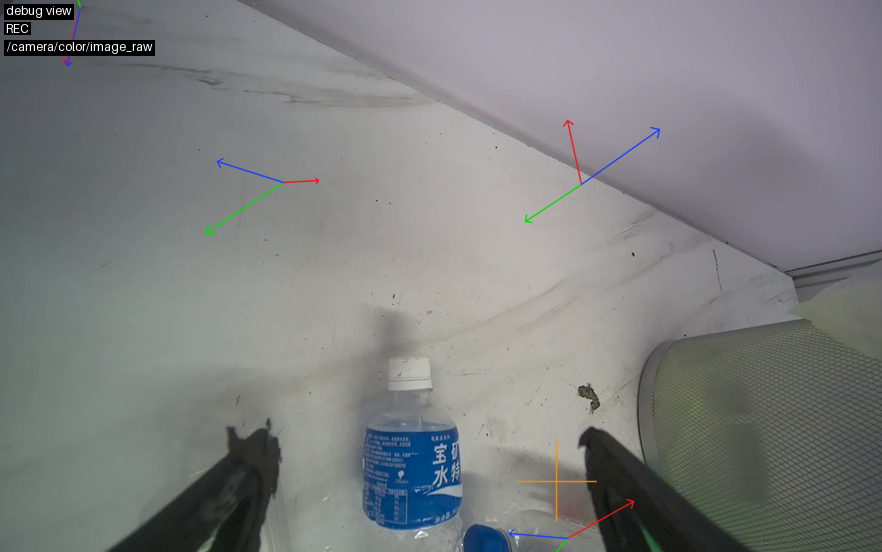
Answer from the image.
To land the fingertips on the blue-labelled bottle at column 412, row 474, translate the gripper 1.3 centimetres to the left, 9.1 centimetres down and 4.8 centimetres forward.
